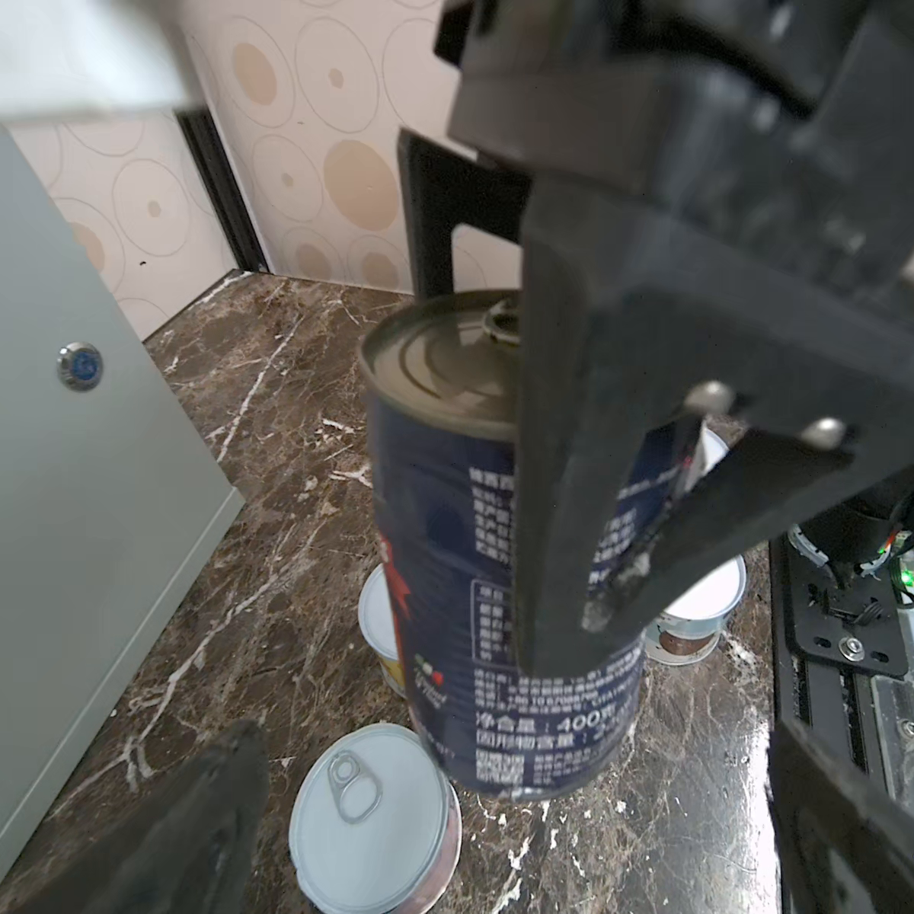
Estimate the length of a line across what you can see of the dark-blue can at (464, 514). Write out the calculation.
Real span ≈ 12.0 cm
Opposite edges: (393, 315), (565, 792)
Span in pixels = sqrt((565 - 393)^2 + (792 - 315)^2) = 507 px
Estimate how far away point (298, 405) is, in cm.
53.3
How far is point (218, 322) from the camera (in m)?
0.640
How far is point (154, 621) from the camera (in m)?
0.366
